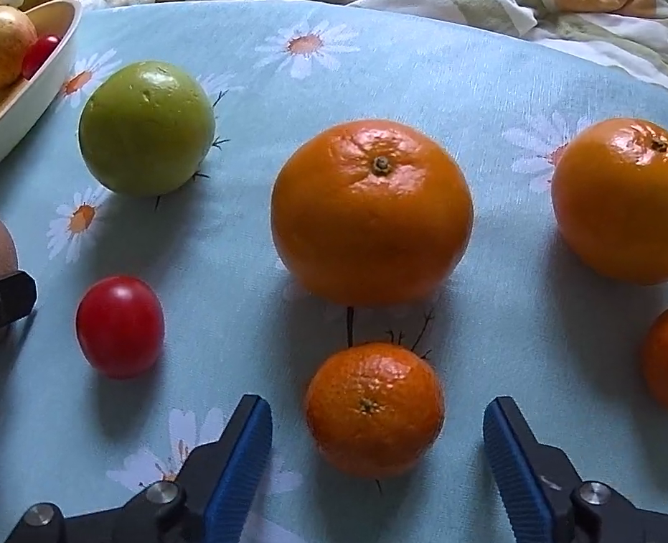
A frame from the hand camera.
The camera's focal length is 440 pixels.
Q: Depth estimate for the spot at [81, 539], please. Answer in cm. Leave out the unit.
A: 6.3
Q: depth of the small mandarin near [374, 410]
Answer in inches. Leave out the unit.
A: 3.9
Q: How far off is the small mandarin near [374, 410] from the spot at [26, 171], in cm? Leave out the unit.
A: 22.9
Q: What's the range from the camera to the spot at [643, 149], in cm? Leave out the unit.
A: 10.5
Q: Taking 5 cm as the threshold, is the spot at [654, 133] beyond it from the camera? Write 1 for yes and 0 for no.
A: 1
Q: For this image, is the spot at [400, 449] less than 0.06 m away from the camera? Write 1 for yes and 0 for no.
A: 0
